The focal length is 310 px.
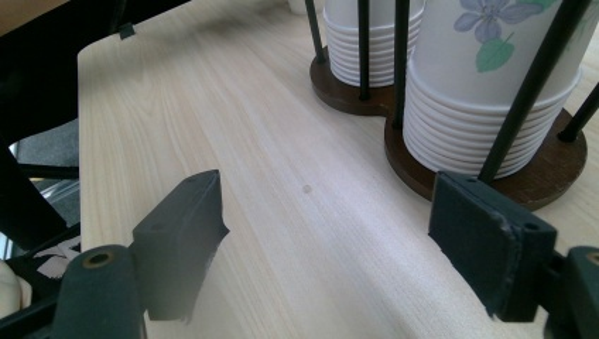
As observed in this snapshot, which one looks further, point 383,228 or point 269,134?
point 269,134

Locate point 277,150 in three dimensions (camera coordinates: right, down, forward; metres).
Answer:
(-0.016, -0.014, 0.227)

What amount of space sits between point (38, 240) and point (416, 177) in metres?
0.534

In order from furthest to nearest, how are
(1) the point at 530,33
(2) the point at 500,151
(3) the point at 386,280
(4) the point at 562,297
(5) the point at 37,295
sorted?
1. (5) the point at 37,295
2. (3) the point at 386,280
3. (2) the point at 500,151
4. (1) the point at 530,33
5. (4) the point at 562,297

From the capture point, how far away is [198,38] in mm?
371

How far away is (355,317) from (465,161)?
9.5cm

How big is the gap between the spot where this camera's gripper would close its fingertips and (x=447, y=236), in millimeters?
43

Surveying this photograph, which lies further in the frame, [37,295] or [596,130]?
[37,295]

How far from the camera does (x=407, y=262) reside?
0.521 ft

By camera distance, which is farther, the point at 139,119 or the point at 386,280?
the point at 139,119

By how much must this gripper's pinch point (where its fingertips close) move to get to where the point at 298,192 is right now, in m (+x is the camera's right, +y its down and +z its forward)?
(-0.009, 0.009, 0.087)

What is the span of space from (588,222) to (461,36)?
0.119 metres

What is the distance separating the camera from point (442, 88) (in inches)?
5.42

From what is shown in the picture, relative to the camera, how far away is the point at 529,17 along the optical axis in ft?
0.337

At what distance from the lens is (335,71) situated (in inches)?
9.55

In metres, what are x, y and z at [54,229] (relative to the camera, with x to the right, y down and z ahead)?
(-0.366, 0.091, 0.456)

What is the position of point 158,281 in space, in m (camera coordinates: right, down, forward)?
(-0.031, 0.025, 0.067)

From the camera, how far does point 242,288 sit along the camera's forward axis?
0.169m

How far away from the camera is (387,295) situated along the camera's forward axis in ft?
0.495

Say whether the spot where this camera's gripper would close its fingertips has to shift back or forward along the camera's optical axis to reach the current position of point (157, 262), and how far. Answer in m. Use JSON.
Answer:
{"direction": "back", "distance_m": 0.046}

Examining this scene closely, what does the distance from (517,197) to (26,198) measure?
549 mm

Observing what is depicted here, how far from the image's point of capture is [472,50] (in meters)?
0.118

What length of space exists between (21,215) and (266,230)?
428 mm

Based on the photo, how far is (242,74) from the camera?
30.2 cm

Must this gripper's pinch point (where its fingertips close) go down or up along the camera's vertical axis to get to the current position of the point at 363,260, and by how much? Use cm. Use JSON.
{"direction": "down", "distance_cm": 4.2}

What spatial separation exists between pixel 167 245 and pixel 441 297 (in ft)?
0.437

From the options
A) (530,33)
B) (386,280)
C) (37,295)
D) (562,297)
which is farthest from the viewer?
(37,295)
